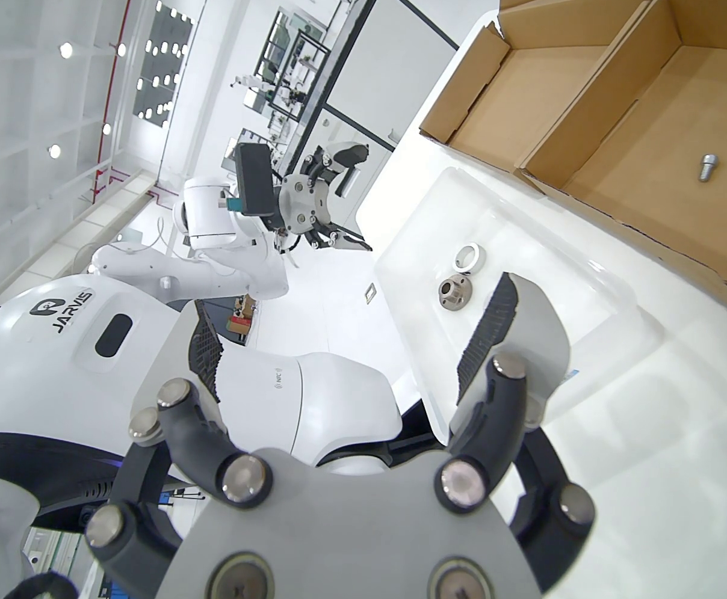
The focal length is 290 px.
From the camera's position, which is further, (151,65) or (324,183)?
(151,65)

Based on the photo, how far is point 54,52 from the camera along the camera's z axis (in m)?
3.221

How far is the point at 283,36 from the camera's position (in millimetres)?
4564

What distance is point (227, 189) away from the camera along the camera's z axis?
1.255ft

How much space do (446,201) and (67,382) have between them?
509 mm

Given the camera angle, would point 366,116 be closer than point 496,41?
No

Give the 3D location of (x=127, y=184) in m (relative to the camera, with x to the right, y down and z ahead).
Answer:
(-4.766, -2.292, 5.396)

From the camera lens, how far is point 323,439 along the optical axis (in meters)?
0.427

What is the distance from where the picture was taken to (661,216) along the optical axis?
24.7 cm

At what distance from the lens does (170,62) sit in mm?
4501

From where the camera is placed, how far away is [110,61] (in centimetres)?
413.7

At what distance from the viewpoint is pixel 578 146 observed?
0.310 meters

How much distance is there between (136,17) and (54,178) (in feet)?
9.776

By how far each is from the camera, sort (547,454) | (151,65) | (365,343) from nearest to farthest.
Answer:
(547,454) < (365,343) < (151,65)

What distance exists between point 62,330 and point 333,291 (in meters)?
2.565

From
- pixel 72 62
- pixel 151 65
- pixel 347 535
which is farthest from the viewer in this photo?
pixel 151 65

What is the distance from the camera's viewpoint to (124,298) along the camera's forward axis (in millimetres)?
381

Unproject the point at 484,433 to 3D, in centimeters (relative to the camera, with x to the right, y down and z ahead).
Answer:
(2.7, 3.1, 6.8)

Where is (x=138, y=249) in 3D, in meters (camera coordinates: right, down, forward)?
(-0.432, -0.095, 0.526)

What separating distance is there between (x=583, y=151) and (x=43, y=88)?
627.5 centimetres

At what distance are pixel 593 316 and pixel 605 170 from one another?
16.7cm

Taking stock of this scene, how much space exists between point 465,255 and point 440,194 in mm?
102
